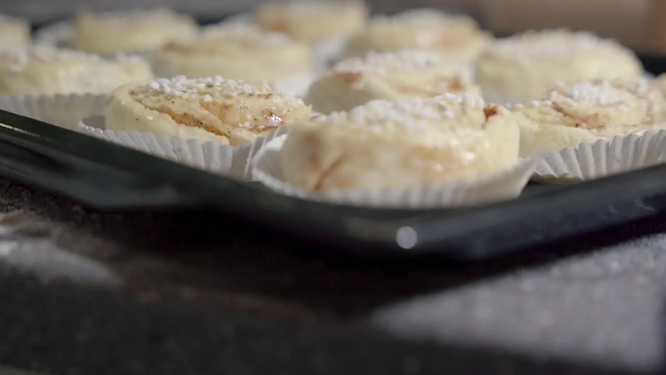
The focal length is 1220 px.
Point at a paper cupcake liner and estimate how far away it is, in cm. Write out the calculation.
Position in the image: (396, 196)
Edge pixels: (252, 174), (520, 192)
Apparent size = √((520 − 252)² + (192 − 174)²) = 269 px
Actual size ≈ 9.0 cm
Depth = focal length × actual size ÷ apparent size = 1220 × 9.0 ÷ 269 = 40.8 cm
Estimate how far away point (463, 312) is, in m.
0.368
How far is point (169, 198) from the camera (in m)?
0.394
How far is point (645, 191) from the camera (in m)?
0.409
